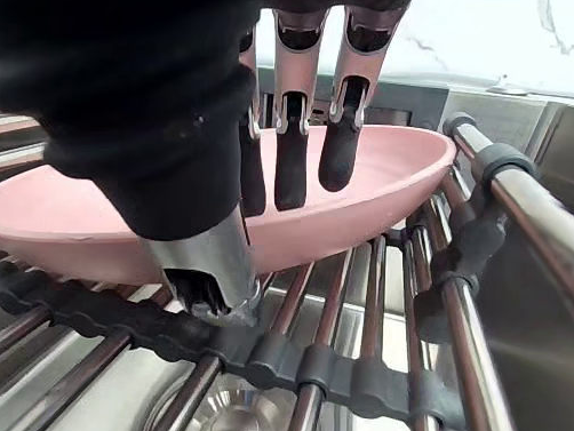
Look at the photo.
1. From the camera's viewpoint, is pixel [280, 37] closer in than pixel [487, 404]? Yes or no?
No.
2. Which has the lower depth value, pixel [475, 135] or pixel [286, 80]?
Pixel [286, 80].
3. Find the depth of pixel [437, 425].
85 millimetres.
4. which one closer to camera, pixel [47, 175] or pixel [293, 55]?
Pixel [293, 55].
5. distance pixel [437, 425] and pixel [293, 55]
122 millimetres.
